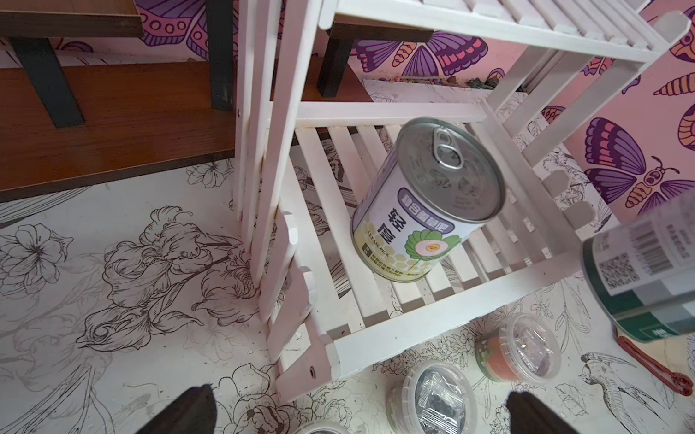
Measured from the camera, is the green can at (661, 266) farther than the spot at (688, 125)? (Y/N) N
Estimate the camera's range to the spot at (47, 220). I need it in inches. 11.8 in
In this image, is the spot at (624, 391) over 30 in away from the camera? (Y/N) N
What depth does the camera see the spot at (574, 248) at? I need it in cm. 29.2 cm
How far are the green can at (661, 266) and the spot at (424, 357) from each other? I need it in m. 0.233 m
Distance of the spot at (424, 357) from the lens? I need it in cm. 34.3 cm
